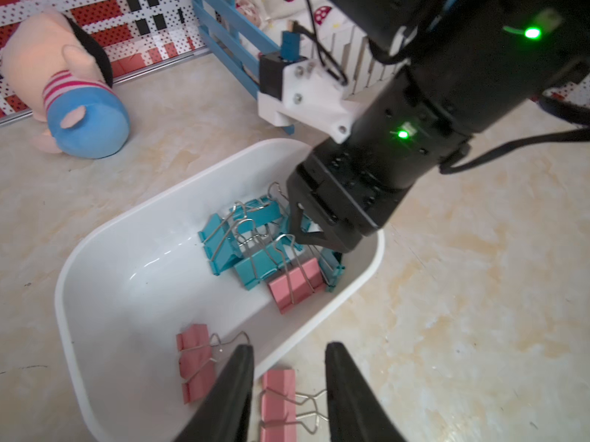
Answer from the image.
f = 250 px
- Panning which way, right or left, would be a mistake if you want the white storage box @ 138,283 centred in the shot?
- right
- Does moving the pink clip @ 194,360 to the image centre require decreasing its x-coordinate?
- no
